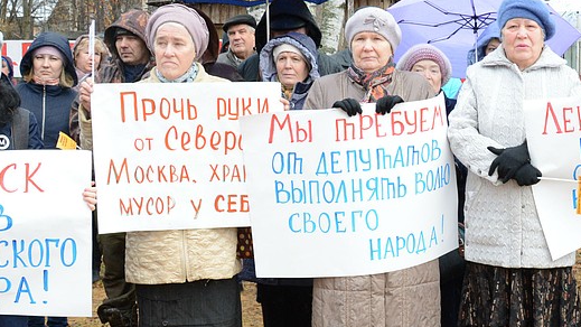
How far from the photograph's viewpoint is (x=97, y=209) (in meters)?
4.65

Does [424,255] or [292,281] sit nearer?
[424,255]

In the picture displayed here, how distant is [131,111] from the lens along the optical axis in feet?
15.5

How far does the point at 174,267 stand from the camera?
186 inches

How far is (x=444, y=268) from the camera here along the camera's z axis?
545cm

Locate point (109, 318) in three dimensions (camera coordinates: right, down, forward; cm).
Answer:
(-120, 104, 678)

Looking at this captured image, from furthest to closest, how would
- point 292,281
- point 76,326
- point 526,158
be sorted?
point 76,326 > point 292,281 > point 526,158

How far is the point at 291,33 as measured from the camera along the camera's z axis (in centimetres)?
720

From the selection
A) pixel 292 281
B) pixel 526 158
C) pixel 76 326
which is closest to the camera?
pixel 526 158

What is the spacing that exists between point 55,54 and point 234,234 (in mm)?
2375

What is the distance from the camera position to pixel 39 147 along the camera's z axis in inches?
195

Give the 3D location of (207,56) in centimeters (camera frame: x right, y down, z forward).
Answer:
(-44, -58, 539)

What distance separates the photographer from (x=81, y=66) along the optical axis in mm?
8846

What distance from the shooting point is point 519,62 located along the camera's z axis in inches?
180

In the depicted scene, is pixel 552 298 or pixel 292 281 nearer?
pixel 552 298

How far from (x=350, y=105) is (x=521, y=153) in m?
0.83

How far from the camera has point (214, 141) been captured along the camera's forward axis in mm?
4808

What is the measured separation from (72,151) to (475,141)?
1.85 m

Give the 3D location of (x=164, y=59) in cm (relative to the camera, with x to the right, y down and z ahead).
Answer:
(-60, -50, 483)

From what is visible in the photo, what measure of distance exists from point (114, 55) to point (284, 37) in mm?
1050

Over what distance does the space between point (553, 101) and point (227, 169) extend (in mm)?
1593

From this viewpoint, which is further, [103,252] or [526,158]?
[103,252]

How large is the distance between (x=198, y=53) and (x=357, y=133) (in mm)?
945
